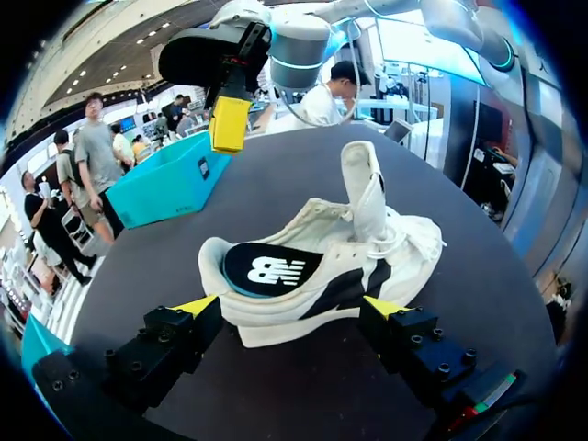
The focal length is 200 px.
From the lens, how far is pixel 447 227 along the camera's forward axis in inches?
10.51

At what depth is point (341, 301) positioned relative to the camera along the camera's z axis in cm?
16.0

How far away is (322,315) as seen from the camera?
176 mm

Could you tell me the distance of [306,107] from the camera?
985 mm

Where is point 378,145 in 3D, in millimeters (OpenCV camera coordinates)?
(307, -284, 604)

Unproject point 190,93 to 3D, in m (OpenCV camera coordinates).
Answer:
(-3.337, -4.344, 4.659)

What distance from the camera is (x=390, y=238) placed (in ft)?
0.524

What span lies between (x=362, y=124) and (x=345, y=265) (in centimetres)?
98.8

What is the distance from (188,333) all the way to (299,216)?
0.143m

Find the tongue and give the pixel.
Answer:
[363,188]

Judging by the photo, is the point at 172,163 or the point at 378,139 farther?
the point at 378,139

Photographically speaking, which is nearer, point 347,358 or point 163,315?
point 163,315

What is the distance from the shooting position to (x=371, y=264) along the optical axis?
157mm

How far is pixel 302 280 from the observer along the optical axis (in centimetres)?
16.4

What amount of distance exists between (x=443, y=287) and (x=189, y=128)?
3.838 meters

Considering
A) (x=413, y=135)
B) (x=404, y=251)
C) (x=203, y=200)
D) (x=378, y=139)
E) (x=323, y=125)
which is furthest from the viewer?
(x=413, y=135)

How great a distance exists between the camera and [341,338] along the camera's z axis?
180mm

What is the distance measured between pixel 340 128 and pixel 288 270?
888 mm
